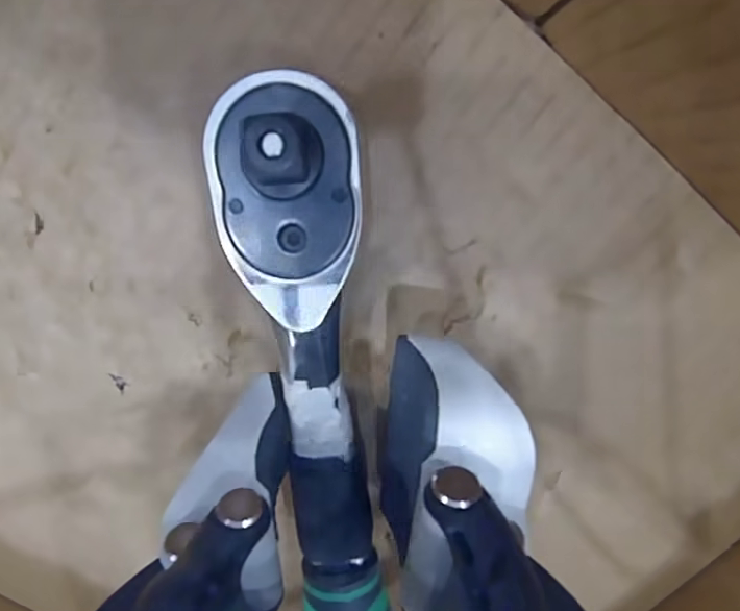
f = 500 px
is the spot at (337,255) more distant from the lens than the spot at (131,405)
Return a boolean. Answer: False
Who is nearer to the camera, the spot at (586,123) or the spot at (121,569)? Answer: spot at (586,123)
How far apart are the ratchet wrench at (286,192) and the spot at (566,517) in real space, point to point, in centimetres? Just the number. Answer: 11.9
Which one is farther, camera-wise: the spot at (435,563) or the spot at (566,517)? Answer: spot at (566,517)
